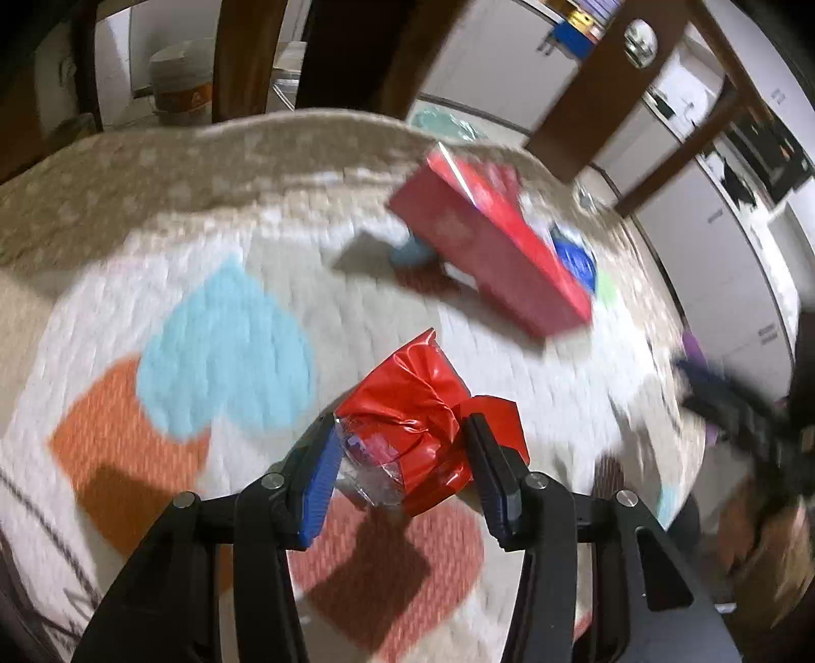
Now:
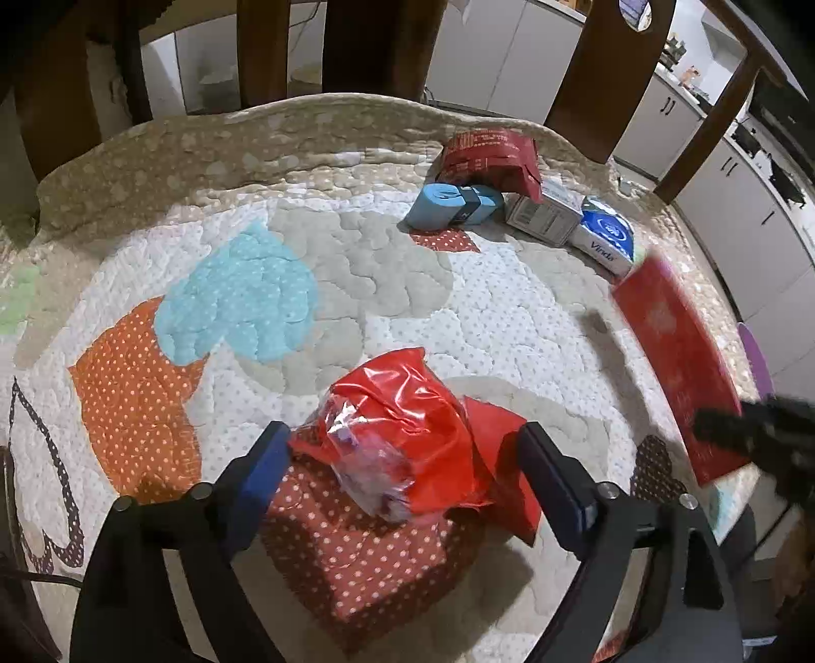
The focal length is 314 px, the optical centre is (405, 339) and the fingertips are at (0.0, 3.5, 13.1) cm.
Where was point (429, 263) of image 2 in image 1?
[418, 311]
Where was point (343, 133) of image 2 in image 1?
[323, 154]
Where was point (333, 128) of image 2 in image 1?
[313, 148]
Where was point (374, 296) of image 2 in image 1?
[371, 352]
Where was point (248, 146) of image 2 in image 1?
[218, 167]
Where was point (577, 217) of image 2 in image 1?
[550, 254]
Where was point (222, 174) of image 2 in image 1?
[187, 196]
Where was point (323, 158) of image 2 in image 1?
[298, 180]
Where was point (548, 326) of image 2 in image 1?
[524, 367]
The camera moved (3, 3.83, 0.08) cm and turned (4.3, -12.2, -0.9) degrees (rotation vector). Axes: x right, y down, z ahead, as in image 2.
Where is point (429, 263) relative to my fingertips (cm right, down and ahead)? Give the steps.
In image 1: (418, 311)
Lens distortion: small
With the camera's turn undone = (418, 311) rotated by (-4.3, 12.2, 0.9) degrees = (487, 335)
Shift in y = 335 − 263 = 72 px
Pixels from centre = 335 − 339 = -4 px
Depth = (focal length × move down − pixels from centre × move ahead) / shift = (314 × 3.83 − (-4) × 0.08) / 72 = (1202.62 − (-0.32)) / 72 = 1202.94 / 72 = 16.7 cm
Right of the camera = (x − centre x) × depth / focal length = (429 − 405) × 16.7 / 314 = 1.3 cm
Down from the camera = (y − centre y) × depth / focal length = (263 − 339) × 16.7 / 314 = -4.0 cm
Offset = (right, down, depth) − fingertips = (1.3, -4.0, 16.7) − (0.0, 3.5, 13.1) = (1.3, -7.5, 3.6) cm
Would closing now pinch that exact spot? no
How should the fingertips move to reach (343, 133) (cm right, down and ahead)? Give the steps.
In image 1: (323, 154)
Lens distortion: too large to triangulate
Depth by eye ≈ 17.4 cm
Right of the camera ≈ -4.1 cm
Down from the camera ≈ -13.7 cm
Offset = (right, down, depth) − fingertips = (-4.1, -13.7, 17.4) − (0.0, 3.5, 13.1) = (-4.1, -17.2, 4.3) cm
Would closing now pinch that exact spot? no
